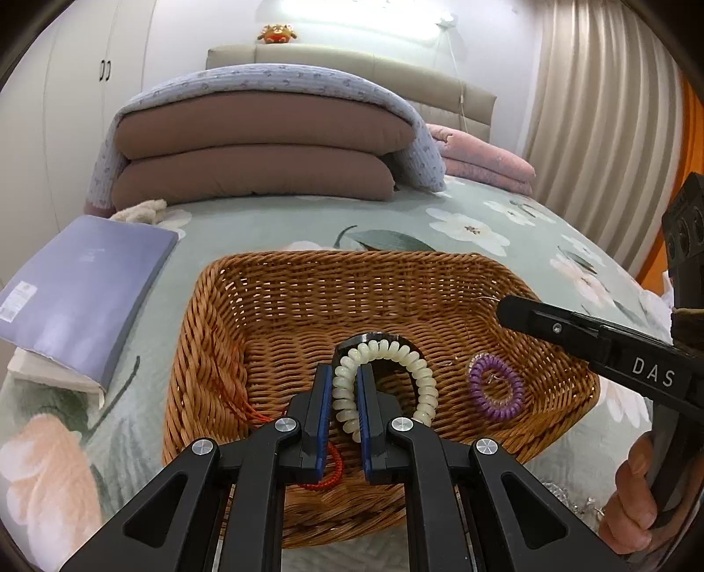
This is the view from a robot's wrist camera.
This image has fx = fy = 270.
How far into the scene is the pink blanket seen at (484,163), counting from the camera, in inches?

About 41.1 in.

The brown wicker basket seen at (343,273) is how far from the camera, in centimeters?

It's about 22.0 cm away.

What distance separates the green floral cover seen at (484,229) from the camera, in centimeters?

Around 53.4 cm.

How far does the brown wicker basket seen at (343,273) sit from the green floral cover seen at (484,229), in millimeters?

About 462 mm apart.

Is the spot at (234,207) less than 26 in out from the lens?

Yes.

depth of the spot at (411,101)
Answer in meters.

I'd estimate 1.292 m.

